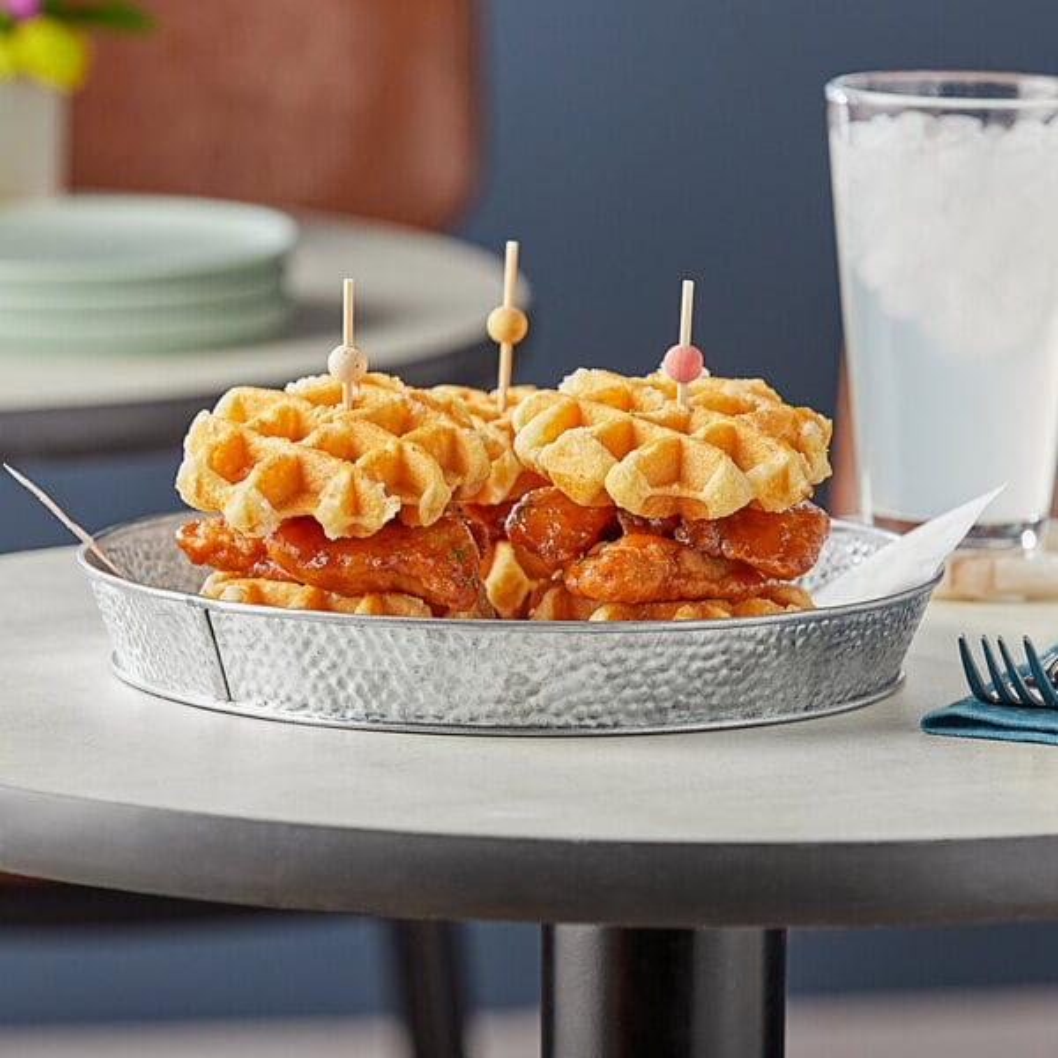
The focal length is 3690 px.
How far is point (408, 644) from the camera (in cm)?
109.1
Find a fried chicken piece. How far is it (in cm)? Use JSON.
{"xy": [385, 561], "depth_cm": 112.5}
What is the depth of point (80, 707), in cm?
113.2
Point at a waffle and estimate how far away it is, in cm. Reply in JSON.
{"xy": [670, 443], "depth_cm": 113.2}
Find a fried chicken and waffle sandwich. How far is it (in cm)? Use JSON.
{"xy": [339, 498], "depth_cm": 111.2}
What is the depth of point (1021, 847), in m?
1.01
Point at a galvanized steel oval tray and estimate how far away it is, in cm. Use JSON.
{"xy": [496, 655], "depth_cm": 108.8}
